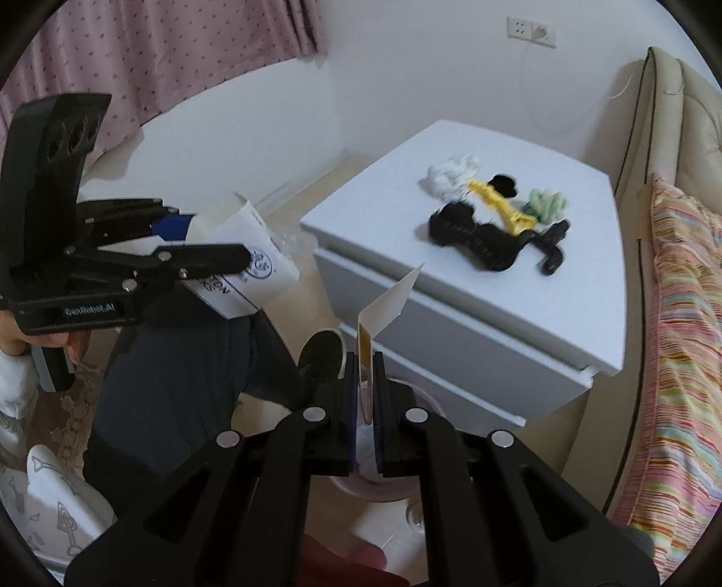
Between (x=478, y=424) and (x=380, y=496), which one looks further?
(x=478, y=424)

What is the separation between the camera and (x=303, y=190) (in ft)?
4.186

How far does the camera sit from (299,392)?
455 millimetres

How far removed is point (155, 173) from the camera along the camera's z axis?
70.8 centimetres

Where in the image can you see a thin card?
[384,312]

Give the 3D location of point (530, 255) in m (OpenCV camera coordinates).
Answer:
(0.160, -0.035, 0.226)

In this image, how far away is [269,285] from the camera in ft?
0.561

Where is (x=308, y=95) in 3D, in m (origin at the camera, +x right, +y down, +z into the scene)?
(-0.242, -0.911, 1.036)

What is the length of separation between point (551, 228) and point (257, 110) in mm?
1137

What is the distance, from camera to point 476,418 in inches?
16.15

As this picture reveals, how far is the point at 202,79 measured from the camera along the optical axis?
676 mm

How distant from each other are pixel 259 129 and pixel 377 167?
90.6 centimetres

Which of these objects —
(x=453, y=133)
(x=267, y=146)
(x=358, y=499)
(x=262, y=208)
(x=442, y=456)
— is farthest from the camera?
(x=262, y=208)

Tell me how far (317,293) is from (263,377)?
0.555 meters

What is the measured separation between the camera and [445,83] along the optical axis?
80.3cm

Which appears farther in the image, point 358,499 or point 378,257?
point 358,499

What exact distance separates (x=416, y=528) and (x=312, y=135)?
150.7cm

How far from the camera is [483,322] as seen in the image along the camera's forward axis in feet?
0.790
